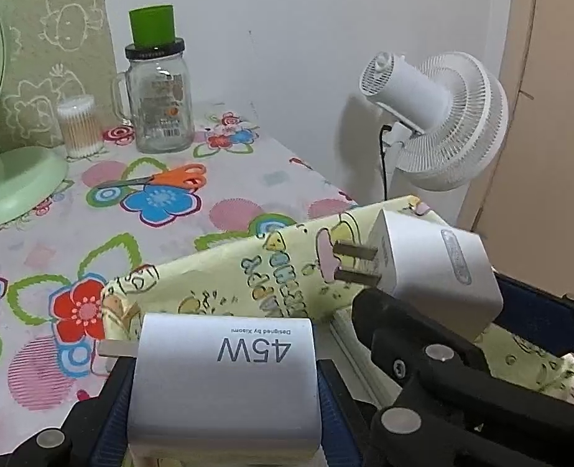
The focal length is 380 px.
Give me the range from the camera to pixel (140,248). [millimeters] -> 325 millimeters
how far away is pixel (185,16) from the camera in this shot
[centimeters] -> 50.3 centimeters
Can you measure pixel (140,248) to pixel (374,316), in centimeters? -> 26.4 centimeters
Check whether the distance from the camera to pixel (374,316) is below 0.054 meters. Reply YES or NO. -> NO
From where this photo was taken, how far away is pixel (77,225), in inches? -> 13.7 inches
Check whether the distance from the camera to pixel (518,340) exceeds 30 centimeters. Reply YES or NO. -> NO
